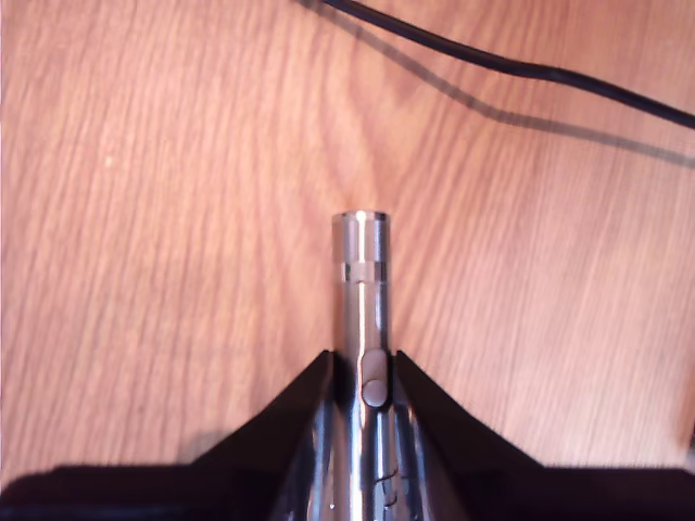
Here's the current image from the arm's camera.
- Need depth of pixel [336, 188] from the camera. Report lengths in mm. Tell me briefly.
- From where the picture was taken, pixel [336, 188] is about 149 mm away.
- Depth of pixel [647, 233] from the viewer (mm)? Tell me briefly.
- From the viewpoint of this photo, pixel [647, 233] is 177 mm away.
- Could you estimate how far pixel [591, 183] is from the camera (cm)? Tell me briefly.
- Looking through the camera, pixel [591, 183] is about 17.2 cm away.
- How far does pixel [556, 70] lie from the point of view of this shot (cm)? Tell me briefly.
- Pixel [556, 70] sits 14.5 cm from the camera.
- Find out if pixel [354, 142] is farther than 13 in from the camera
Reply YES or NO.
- NO
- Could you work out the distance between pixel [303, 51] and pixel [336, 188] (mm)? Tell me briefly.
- In the real scene, pixel [303, 51] and pixel [336, 188] are separated by 43 mm, point to point.
